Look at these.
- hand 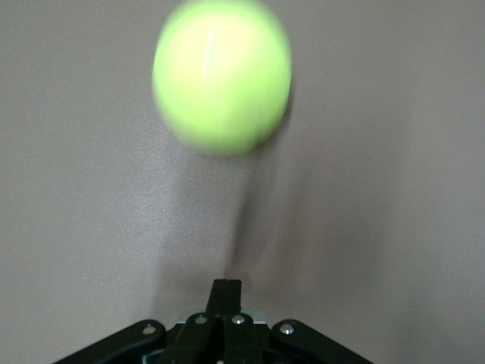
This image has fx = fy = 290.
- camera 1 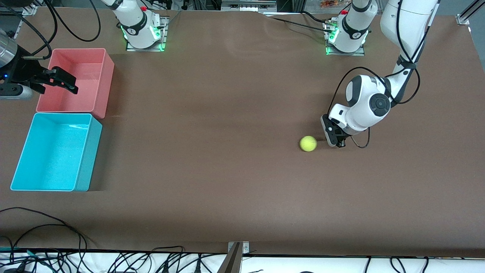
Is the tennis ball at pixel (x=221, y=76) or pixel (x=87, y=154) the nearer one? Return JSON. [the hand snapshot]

{"value": "tennis ball at pixel (x=221, y=76)"}

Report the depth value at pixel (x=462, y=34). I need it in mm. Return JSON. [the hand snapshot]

{"value_mm": 177}

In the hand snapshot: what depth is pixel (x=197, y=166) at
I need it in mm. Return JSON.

{"value_mm": 169}

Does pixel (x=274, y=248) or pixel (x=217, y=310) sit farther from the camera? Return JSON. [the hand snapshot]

{"value": "pixel (x=274, y=248)"}

